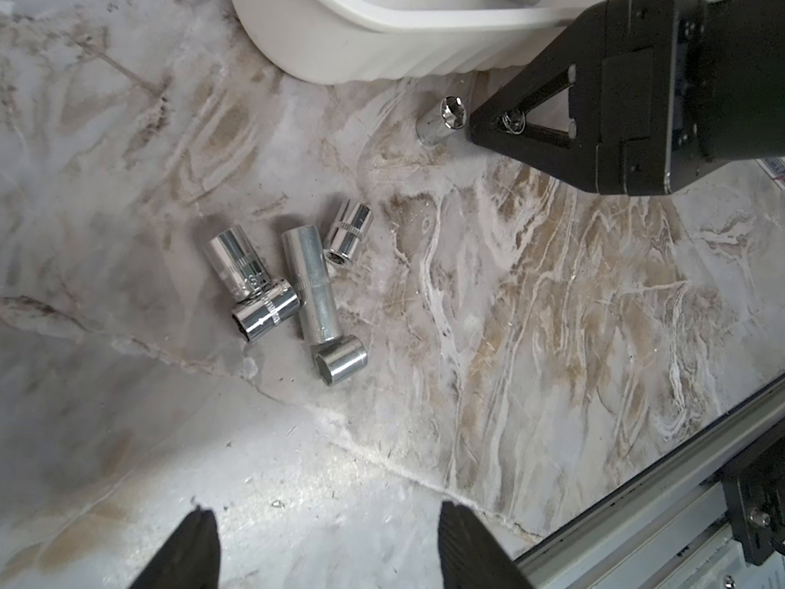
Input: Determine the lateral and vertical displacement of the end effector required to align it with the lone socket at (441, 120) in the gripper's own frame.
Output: Right by 5.5 cm, then up by 6.2 cm.
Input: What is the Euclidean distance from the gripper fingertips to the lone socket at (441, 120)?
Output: 18.3 cm.
